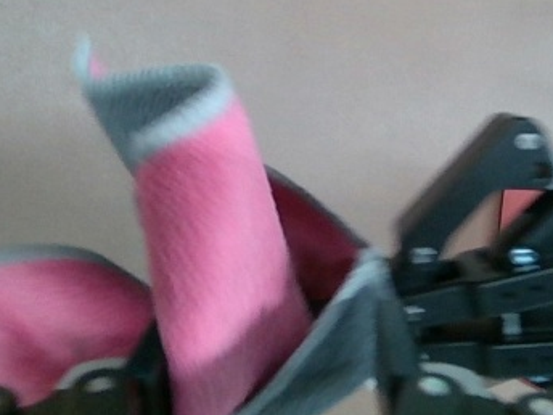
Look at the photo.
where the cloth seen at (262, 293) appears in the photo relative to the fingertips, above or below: above
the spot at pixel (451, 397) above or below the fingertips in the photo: below
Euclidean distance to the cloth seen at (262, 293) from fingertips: 32 millimetres
